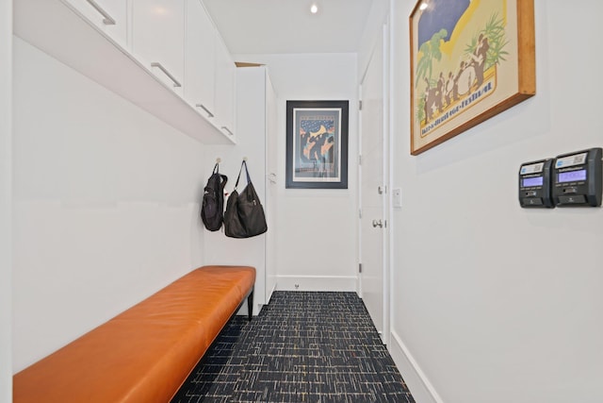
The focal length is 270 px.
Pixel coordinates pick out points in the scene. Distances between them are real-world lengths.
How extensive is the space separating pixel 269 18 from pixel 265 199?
1.65 meters

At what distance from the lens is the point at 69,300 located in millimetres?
1116

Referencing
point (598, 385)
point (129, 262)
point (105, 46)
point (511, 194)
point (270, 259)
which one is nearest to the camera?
point (598, 385)

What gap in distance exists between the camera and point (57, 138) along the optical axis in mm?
1062

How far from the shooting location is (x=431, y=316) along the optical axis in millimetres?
1225

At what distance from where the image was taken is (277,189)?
9.84 feet

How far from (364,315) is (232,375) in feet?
4.04

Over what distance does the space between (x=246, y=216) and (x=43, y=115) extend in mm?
1345

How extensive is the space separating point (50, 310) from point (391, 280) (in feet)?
5.54

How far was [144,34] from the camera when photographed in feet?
3.70

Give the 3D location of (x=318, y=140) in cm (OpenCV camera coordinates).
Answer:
(19, -68, 302)

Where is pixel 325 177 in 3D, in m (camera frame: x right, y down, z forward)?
(0.27, -0.26, 3.02)

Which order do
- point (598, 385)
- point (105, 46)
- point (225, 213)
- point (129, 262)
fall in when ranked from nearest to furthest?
1. point (598, 385)
2. point (105, 46)
3. point (129, 262)
4. point (225, 213)

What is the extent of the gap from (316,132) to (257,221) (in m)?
1.33

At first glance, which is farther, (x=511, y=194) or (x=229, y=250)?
(x=229, y=250)

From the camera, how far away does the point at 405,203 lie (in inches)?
60.9

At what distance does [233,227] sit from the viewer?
2.17m

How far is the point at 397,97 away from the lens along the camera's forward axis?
1694 mm

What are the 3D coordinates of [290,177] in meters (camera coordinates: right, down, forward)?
(-0.12, -0.26, 3.03)

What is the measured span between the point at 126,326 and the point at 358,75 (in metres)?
2.94

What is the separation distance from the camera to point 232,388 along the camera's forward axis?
4.77 feet

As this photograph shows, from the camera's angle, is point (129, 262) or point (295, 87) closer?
point (129, 262)
